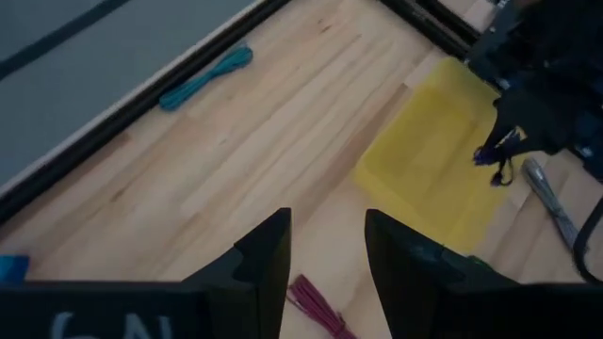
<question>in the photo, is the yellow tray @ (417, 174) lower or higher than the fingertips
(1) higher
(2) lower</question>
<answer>1</answer>
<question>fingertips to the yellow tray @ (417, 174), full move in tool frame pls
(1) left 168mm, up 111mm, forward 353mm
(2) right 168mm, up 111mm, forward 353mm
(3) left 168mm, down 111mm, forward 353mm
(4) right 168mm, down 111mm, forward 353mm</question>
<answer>4</answer>
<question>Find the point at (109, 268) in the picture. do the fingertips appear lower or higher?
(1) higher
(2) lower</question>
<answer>1</answer>
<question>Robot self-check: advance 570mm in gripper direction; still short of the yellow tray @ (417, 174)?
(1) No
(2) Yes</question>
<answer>1</answer>
